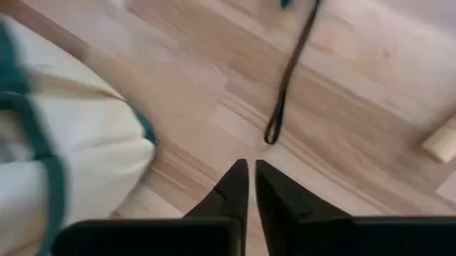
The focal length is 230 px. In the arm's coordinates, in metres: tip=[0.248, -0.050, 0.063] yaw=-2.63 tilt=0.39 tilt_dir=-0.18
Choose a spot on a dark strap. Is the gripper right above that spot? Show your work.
Dark strap: pixel (274, 124)
Going straight down, the gripper lands at: (276, 140)
Error right in the picture: about -0.001 m
Error up in the picture: about 0.013 m
Picture right, in the arm's axes = (cos(yaw), sin(yaw)) = (cos(-2.63), sin(-2.63)) = (-0.872, -0.490)
Picture up, in the arm's axes = (-sin(yaw), cos(yaw)) = (0.490, -0.872)
Move = error right * picture right + error up * picture up = -0.001 * (-0.872, -0.490) + 0.013 * (0.490, -0.872) = (0.007, -0.011) m
Target = tip + move = (0.248, -0.050) + (0.007, -0.011) = (0.255, -0.061) m
Distance to move = sqrt(0.007^2 + (-0.011)^2) = 0.013 m
Lined up (within 0.02 m)? 0.013 < 0.02, so yes
